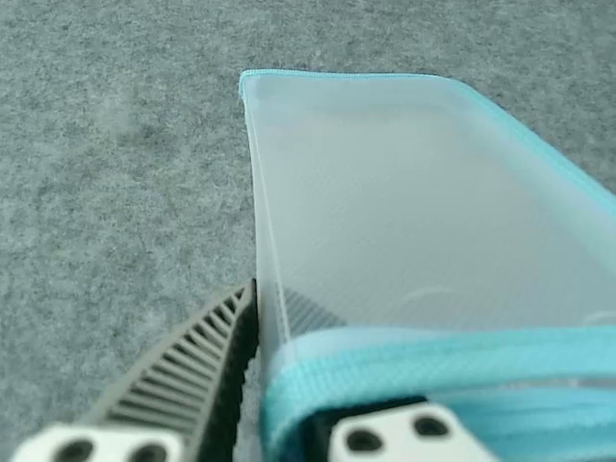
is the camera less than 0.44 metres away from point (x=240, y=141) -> Yes
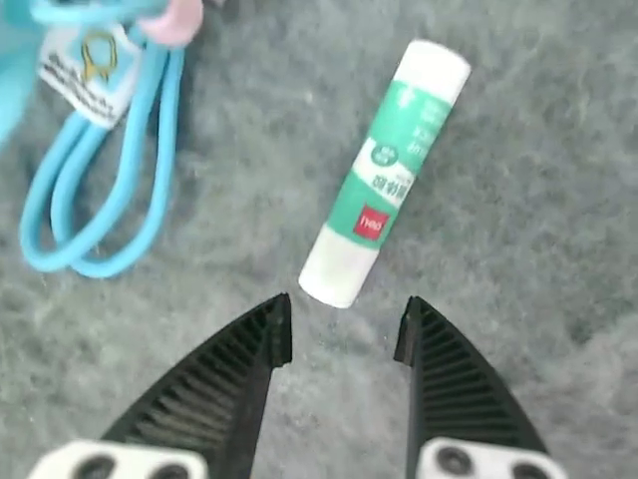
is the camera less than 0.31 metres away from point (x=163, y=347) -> Yes
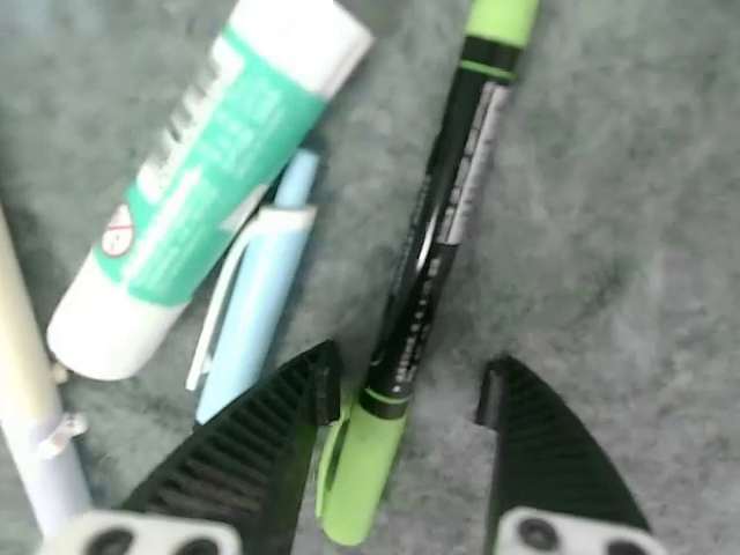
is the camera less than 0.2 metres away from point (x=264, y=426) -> Yes
